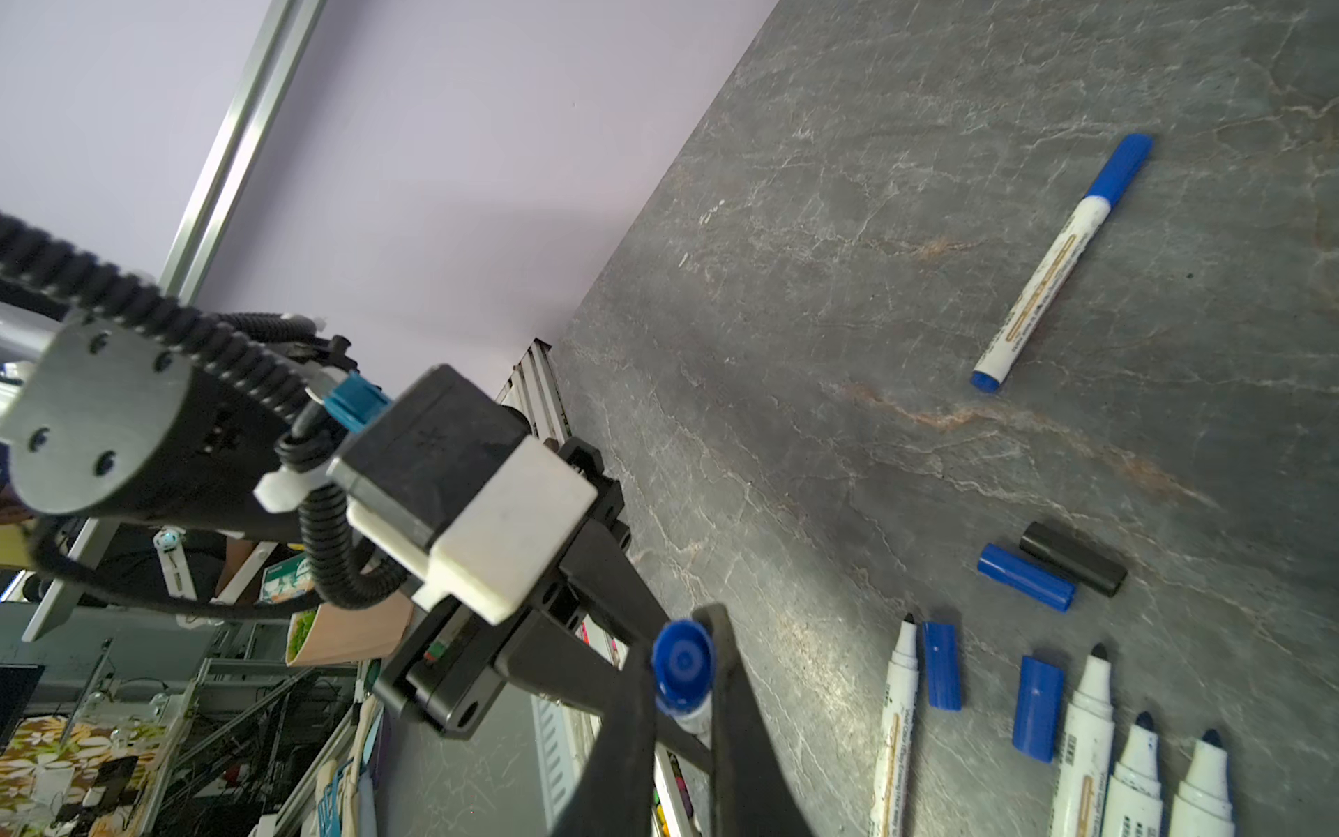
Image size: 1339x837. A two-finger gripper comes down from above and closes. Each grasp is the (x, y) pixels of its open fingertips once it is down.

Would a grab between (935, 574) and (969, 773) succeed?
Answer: Yes

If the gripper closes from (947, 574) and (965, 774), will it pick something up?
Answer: Yes

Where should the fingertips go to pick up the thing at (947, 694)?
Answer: [[934, 602], [964, 737]]

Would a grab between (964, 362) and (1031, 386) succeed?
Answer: No

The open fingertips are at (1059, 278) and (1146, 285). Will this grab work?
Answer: No

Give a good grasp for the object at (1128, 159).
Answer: [[1025, 265], [1100, 278]]

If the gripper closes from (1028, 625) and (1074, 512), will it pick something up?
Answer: Yes

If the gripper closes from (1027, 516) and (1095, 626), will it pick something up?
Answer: Yes

